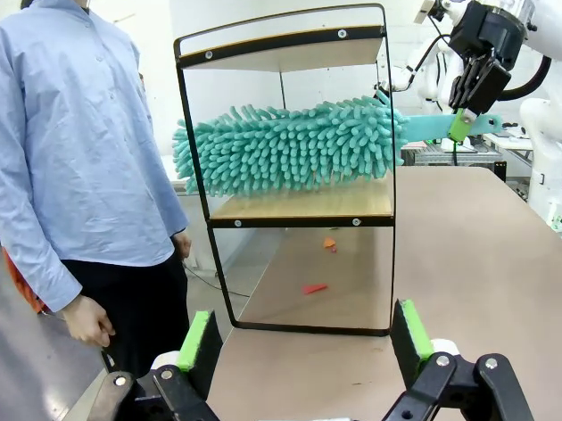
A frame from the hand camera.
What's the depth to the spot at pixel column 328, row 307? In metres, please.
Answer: The depth is 0.432 metres.
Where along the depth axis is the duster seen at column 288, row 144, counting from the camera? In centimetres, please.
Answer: Roughly 33.3 centimetres.
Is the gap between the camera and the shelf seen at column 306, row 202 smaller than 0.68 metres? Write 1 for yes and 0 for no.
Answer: 1
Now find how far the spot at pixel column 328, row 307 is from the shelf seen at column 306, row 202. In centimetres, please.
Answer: ~16.4 centimetres
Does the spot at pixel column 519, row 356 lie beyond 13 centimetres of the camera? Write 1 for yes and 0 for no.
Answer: 1
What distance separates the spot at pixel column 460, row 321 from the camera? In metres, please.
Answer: I'd say 0.351 metres.
